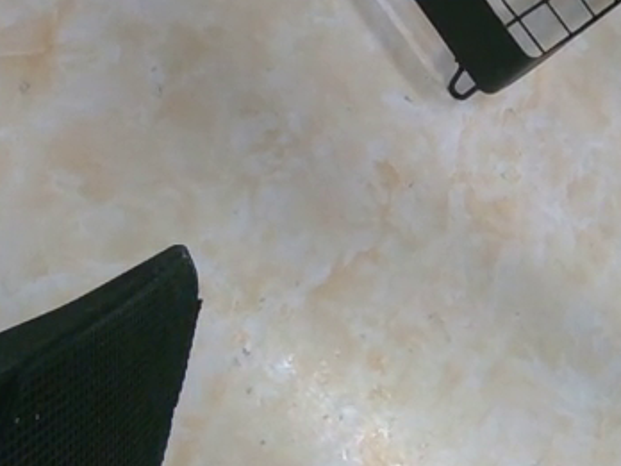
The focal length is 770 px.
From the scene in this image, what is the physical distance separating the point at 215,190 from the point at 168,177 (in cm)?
2.5

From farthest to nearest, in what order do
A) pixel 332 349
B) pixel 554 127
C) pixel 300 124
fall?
pixel 554 127
pixel 300 124
pixel 332 349

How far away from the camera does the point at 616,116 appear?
22.23 inches

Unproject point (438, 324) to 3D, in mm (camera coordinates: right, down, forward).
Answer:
(76, 54, 457)

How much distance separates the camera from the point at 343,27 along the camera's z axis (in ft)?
1.612

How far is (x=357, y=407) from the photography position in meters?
0.426

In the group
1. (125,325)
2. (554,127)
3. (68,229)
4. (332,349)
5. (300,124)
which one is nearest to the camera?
(125,325)

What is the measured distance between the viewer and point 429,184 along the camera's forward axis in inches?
18.95

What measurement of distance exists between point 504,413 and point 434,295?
0.265ft

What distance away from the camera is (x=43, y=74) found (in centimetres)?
41.3

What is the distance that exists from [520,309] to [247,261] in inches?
6.99

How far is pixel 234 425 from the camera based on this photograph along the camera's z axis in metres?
0.400

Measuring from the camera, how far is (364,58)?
0.490 m

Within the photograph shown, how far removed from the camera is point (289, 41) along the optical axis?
0.473 m

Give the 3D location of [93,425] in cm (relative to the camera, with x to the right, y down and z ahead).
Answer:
(-2.8, 2.5, 11.0)

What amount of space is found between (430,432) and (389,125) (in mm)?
185

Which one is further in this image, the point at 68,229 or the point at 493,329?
the point at 493,329

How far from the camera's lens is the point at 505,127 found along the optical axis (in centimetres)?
51.9

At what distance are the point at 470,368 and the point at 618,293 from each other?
137mm

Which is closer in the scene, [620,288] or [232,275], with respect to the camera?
[232,275]

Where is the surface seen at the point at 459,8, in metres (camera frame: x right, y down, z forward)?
(0.092, -0.138, 0.459)

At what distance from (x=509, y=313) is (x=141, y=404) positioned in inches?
15.06
